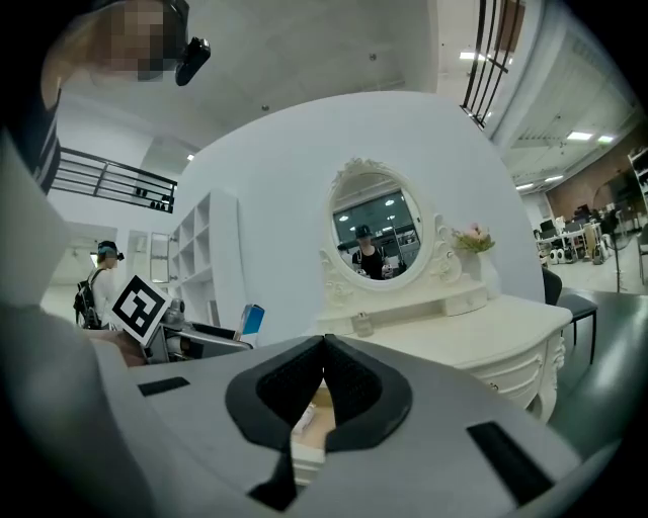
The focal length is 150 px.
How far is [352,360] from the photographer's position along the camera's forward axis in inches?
2.79

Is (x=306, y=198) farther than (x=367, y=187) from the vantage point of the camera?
Yes

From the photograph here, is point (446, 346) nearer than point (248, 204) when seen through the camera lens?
Yes

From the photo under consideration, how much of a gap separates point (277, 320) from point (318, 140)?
1.215 meters

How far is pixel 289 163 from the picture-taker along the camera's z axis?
3.138 feet

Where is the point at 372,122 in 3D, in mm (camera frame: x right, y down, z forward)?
(291, -836, 723)

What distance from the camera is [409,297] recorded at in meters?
0.585

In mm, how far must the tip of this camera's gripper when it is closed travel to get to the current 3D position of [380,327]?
584

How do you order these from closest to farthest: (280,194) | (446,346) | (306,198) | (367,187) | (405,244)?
1. (446,346)
2. (405,244)
3. (367,187)
4. (306,198)
5. (280,194)

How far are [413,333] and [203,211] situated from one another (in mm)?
1652

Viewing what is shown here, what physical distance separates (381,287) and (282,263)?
58.1cm

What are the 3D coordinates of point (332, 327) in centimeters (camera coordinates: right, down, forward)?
(3.6, 28.7, 62.2)

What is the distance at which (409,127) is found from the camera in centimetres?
63.8

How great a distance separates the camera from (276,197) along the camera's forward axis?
0.978 metres

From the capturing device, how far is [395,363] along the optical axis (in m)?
0.064

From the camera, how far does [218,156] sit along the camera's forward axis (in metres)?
1.500

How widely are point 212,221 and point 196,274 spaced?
17.30 inches

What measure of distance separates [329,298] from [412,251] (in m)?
0.461

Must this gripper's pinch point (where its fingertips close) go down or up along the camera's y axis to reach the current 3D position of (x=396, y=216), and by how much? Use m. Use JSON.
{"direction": "up", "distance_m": 0.267}

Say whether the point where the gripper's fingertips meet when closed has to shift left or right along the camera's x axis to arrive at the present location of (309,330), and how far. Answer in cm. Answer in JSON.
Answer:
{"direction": "left", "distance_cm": 7.4}

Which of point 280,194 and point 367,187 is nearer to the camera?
point 367,187

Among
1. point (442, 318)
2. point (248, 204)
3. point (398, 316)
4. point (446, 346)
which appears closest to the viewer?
point (446, 346)

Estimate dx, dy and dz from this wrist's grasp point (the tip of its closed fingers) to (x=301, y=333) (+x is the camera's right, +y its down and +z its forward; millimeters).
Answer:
(-127, 376, 735)

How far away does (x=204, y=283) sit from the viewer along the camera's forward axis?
128.1 centimetres

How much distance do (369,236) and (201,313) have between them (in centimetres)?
158.8

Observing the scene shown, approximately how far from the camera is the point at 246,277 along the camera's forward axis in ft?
3.467

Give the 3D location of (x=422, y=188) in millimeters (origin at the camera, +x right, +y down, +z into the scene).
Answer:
(462, -337, 608)
